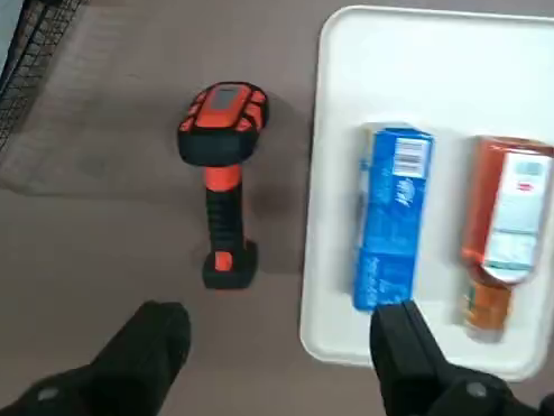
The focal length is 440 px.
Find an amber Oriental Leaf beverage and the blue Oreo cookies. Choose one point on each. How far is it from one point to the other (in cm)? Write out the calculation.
Amber Oriental Leaf beverage: pixel (504, 227), depth ~ 38.3 cm
Blue Oreo cookies: pixel (389, 215), depth ~ 39.6 cm
Difference across the image ~ 10.0 cm
Depth difference = 39.6 - 38.3 = 1.3 cm
Straight-line distance = sqrt(difference across the image**2 + depth difference**2) = sqrt(10.0**2 + 1.3**2) = 10.1 cm
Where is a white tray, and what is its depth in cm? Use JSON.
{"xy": [451, 61], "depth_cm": 41.6}
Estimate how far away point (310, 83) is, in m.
0.431
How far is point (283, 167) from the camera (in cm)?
45.2
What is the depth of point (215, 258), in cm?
40.2
